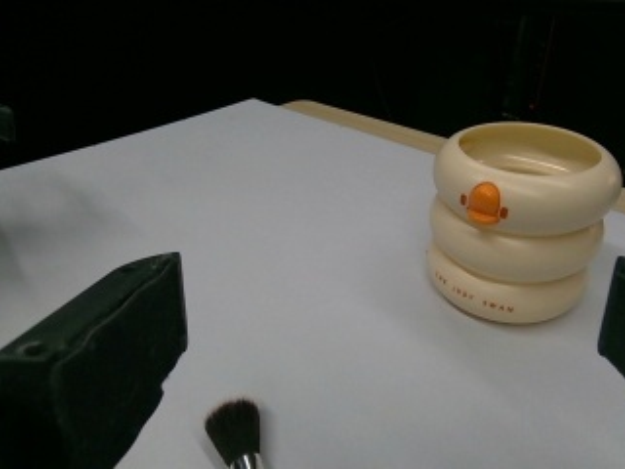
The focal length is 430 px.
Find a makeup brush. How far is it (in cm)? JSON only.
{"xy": [233, 421], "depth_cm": 19.7}
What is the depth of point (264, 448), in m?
0.203
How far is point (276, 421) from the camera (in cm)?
21.4
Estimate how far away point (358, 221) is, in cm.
36.5
